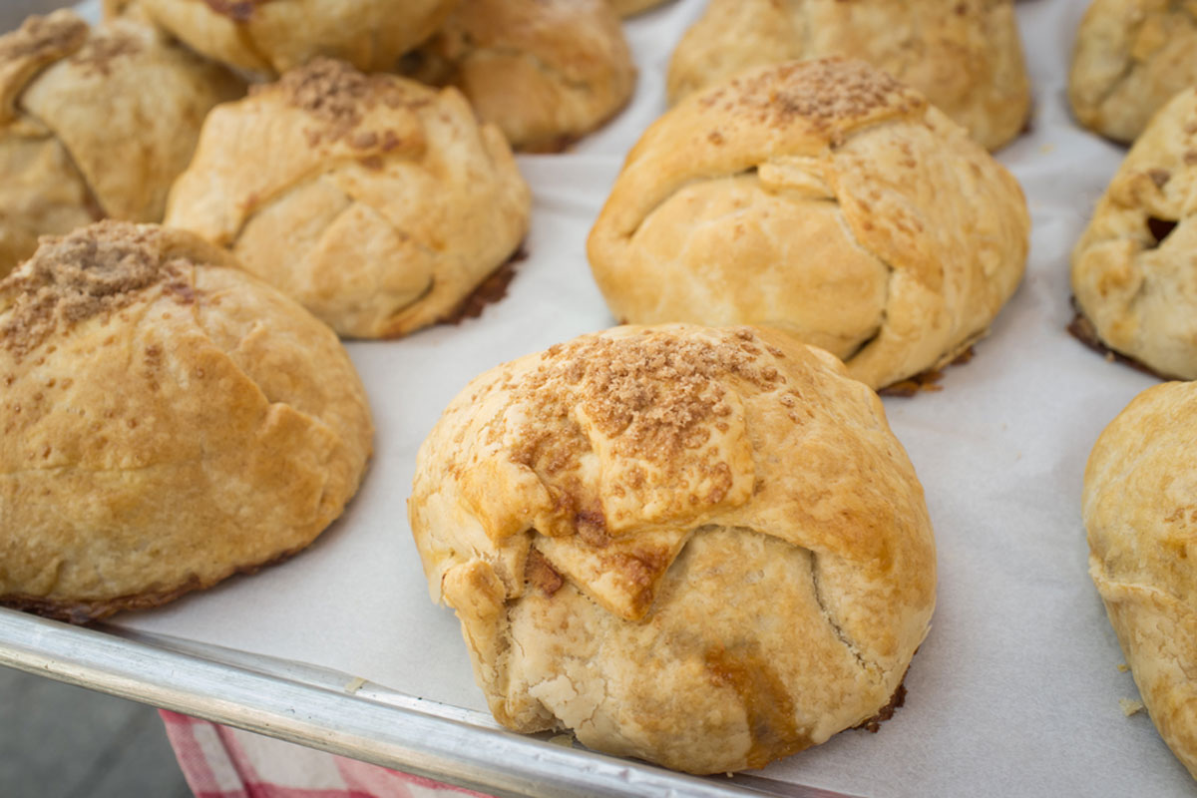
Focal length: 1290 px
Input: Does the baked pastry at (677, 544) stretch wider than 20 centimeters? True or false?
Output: False.
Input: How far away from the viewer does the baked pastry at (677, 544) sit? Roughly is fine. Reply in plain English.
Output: The camera's distance to the baked pastry at (677, 544) comes out to 26 centimeters.
